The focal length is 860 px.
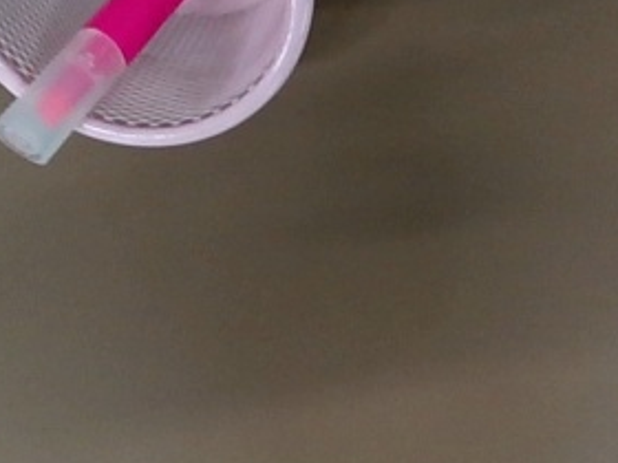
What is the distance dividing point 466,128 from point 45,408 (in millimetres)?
245

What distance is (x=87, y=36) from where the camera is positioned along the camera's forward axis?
23.0 centimetres

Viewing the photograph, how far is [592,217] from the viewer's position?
0.347 meters

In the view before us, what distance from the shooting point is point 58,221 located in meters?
0.367

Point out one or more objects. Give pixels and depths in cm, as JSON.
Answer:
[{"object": "pink marker", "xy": [144, 1], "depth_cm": 23.9}]

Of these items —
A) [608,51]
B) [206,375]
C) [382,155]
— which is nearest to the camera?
[608,51]

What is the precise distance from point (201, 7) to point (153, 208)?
0.298 feet

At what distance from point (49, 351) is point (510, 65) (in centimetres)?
24.4

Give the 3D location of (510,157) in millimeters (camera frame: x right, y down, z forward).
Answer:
(81, -29, 335)

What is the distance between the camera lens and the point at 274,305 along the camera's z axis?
1.258 ft

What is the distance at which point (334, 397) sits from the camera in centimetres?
41.1

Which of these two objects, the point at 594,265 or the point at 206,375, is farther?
the point at 206,375

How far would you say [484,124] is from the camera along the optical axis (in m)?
0.329

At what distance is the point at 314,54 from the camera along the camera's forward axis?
0.319 meters

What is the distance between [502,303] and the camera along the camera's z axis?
1.227 ft

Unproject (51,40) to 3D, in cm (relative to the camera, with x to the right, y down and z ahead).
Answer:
(-7.4, -5.6, 25.7)

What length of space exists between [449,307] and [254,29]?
0.506 ft

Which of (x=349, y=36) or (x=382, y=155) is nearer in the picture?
(x=349, y=36)
